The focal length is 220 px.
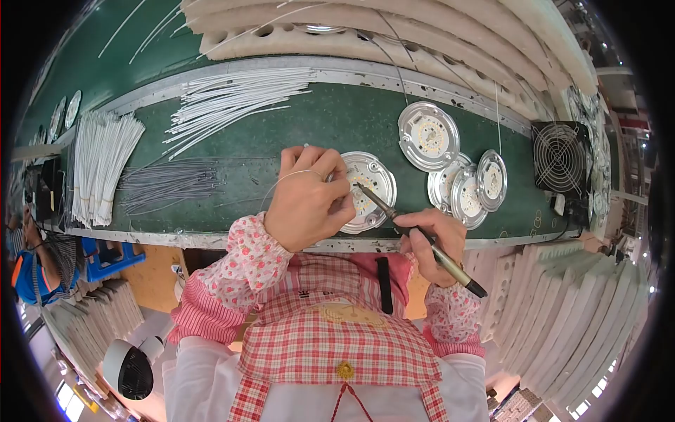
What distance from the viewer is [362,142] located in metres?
0.274

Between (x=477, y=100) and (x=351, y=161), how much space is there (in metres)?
0.265

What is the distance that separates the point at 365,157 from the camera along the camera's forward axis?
0.275 metres

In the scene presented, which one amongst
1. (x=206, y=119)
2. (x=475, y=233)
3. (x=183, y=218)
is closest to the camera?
(x=206, y=119)

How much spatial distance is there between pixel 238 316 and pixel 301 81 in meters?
0.316

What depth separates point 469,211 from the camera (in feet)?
1.007

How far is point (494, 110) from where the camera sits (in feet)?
0.927

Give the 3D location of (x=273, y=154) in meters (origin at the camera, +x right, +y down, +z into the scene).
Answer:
(-0.082, -0.085, 0.262)

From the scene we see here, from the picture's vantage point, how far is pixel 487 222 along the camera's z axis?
326 mm

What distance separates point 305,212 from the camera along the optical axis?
0.210 m

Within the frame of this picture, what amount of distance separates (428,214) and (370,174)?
0.103 meters

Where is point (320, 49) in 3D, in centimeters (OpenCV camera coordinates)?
(-2.2, -23.5, 22.8)

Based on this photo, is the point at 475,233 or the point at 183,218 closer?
the point at 183,218

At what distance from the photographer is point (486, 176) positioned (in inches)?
11.59

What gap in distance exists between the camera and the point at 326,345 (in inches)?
7.42

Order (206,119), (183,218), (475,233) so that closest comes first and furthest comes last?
(206,119) < (183,218) < (475,233)

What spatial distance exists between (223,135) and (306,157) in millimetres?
131

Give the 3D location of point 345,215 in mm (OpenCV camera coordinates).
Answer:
(10, -5, 243)

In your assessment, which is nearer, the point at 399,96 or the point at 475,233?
the point at 399,96

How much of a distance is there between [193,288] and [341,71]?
36.2cm

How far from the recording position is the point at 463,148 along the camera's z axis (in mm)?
293

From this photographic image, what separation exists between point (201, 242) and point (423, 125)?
14.27 inches
